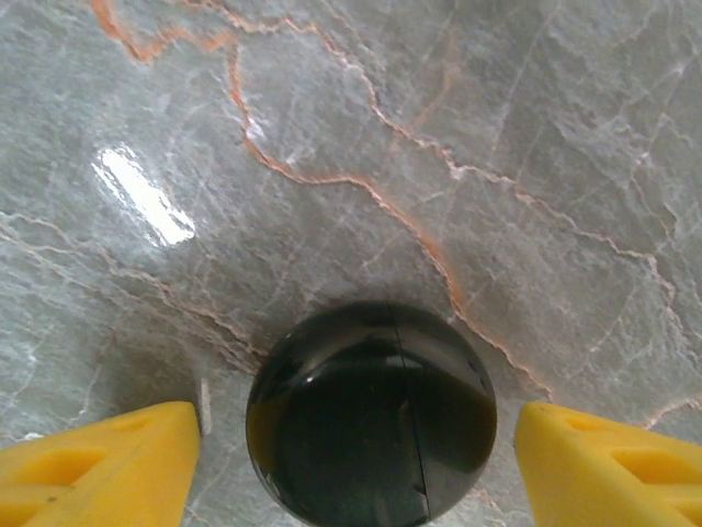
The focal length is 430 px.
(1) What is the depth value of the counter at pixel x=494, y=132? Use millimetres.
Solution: 84 millimetres.
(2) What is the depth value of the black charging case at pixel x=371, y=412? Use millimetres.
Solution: 74 millimetres.
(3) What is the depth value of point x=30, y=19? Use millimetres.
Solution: 72 millimetres.
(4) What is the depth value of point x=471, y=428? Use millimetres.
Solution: 78 millimetres.
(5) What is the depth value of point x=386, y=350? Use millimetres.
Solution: 73 millimetres.
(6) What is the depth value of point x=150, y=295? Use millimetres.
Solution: 87 millimetres.
